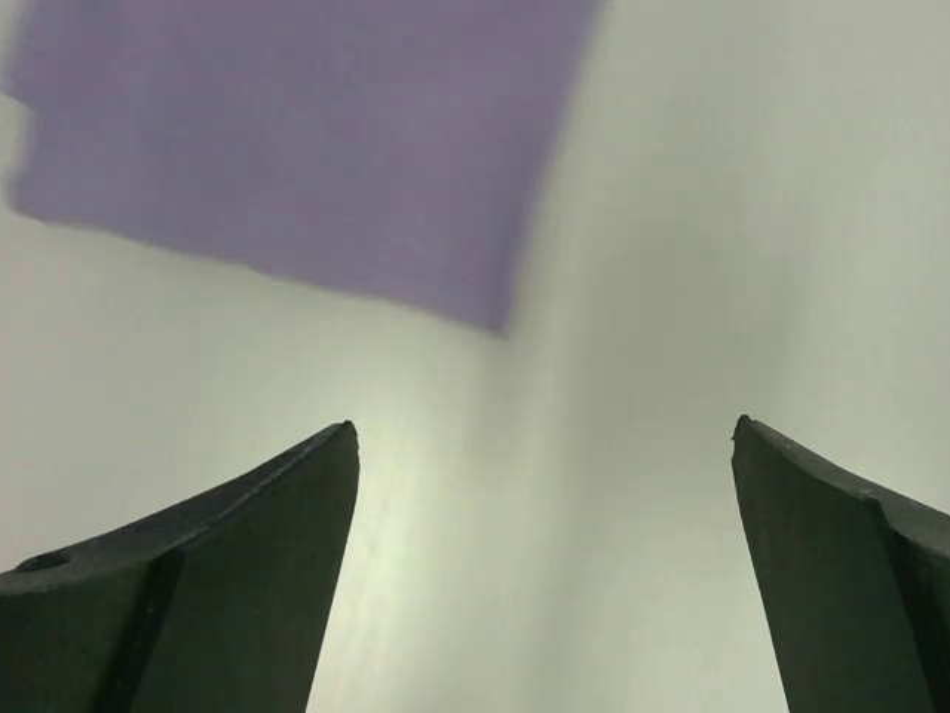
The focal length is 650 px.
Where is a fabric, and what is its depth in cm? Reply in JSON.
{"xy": [306, 140], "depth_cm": 31.7}
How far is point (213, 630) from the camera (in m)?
0.084
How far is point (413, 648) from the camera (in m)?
0.320
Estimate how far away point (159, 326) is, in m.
0.312
